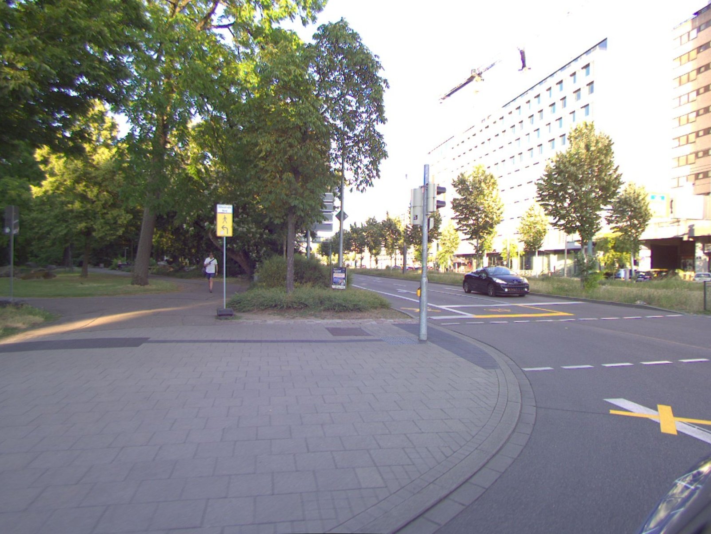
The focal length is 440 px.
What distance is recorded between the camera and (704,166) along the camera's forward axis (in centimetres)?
6068

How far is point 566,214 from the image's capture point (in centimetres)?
2061

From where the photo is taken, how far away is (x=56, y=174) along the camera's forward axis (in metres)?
30.0

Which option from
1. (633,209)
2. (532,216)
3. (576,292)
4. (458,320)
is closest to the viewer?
(458,320)

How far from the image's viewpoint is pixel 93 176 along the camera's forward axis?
30666 millimetres

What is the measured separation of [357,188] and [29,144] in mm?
9802

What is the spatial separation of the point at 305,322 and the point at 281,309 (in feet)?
5.29

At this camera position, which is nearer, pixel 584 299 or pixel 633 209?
pixel 584 299

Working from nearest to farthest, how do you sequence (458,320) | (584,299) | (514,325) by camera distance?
(514,325), (458,320), (584,299)

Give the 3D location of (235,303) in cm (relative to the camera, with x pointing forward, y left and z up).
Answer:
(1341, 368, -109)

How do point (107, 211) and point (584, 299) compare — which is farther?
point (107, 211)

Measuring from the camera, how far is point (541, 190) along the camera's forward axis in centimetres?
2007

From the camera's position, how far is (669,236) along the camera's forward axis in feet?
185

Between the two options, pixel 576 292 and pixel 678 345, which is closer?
pixel 678 345

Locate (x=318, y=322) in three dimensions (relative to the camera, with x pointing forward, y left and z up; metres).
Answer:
(11.12, 0.95, -1.34)

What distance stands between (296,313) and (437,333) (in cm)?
439

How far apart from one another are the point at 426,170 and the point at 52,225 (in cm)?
3035

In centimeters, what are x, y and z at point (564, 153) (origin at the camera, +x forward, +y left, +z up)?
(1936, -897, 470)

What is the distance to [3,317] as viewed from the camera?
10.7 meters

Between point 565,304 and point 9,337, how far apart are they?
53.0ft

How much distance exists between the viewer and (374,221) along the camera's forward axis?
5920 centimetres

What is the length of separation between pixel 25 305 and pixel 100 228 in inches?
772

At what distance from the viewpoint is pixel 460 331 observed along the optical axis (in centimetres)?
1012
